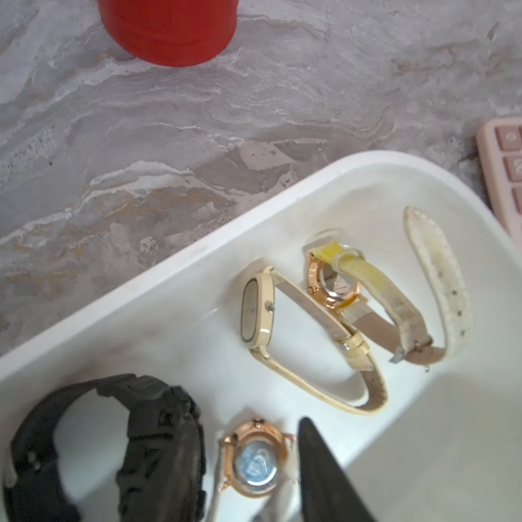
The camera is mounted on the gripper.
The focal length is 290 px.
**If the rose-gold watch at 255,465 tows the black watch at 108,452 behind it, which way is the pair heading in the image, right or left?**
right

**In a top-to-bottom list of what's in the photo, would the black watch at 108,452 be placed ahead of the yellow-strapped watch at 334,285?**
no

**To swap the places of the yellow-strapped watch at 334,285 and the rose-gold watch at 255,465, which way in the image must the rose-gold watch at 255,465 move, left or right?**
right

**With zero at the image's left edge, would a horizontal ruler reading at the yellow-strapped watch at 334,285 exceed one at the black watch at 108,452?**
yes

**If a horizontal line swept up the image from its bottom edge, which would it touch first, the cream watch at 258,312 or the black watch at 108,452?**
the black watch

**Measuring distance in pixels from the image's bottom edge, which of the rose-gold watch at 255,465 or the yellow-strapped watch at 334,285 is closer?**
the rose-gold watch

